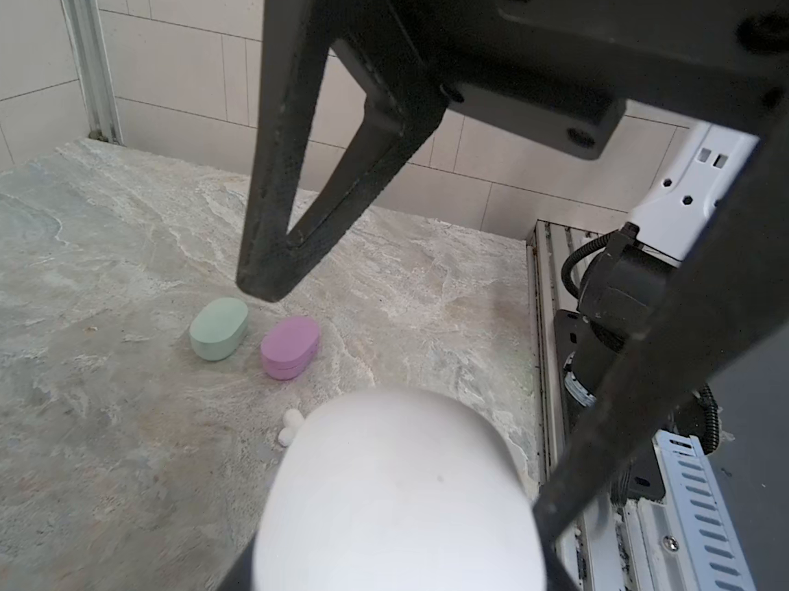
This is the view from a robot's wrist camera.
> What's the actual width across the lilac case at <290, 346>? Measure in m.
About 0.060 m.
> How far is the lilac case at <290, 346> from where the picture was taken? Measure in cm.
About 39.6 cm.
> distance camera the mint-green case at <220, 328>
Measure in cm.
About 40.8 cm.
